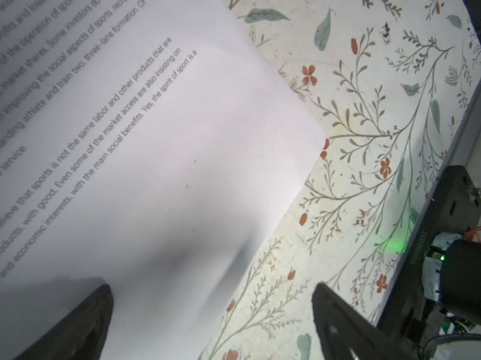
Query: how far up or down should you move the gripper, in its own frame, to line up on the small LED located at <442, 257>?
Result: 46 mm down
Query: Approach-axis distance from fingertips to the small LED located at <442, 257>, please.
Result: approximately 64 mm
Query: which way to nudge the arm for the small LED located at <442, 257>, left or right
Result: right
